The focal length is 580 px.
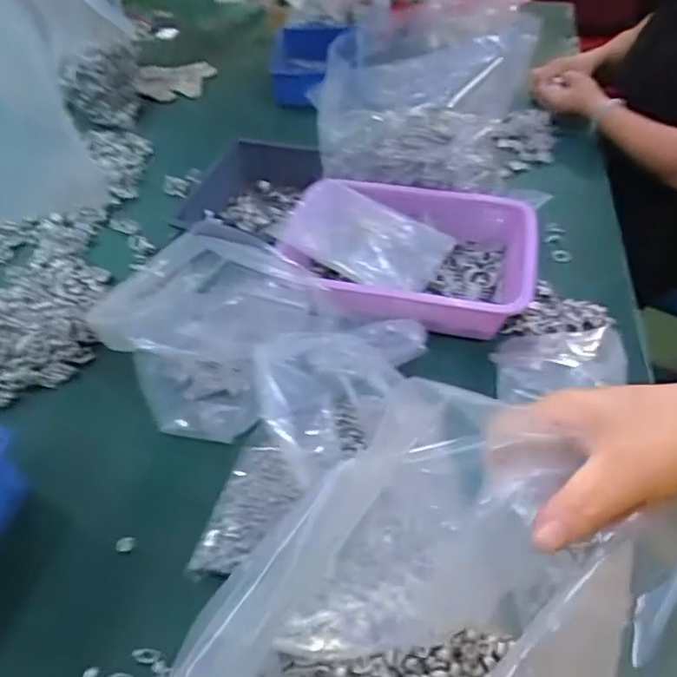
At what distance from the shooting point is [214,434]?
0.590 metres

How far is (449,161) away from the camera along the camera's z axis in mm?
751

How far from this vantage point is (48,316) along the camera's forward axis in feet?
2.309

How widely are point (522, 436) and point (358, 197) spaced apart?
557 mm

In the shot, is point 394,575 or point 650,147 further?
point 650,147

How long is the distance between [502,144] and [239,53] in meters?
0.732

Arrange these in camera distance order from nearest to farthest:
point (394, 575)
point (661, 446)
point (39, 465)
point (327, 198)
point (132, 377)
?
point (661, 446) < point (394, 575) < point (39, 465) < point (132, 377) < point (327, 198)

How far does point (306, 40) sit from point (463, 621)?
112.0 cm

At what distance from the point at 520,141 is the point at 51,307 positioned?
0.751 m

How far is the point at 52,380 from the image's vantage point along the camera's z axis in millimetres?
661

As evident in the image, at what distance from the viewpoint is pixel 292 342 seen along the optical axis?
526mm

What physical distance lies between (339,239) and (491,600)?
45.6 centimetres

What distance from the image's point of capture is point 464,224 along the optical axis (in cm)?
76.2

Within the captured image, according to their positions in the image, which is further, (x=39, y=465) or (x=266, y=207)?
(x=266, y=207)

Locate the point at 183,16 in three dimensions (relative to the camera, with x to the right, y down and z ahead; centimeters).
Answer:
(-35.8, -74.5, 133.6)

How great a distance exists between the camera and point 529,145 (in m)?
0.939

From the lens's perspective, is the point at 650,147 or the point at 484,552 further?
the point at 650,147

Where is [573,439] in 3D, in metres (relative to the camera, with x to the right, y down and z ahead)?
(0.113, 0.049, 0.278)

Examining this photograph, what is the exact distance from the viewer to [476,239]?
76.7 cm

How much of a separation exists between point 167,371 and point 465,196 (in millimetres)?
432

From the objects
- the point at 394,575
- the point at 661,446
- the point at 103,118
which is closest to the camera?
the point at 661,446

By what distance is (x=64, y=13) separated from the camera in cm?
103.8

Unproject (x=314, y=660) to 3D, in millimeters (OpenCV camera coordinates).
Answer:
(-16, 211, 379)
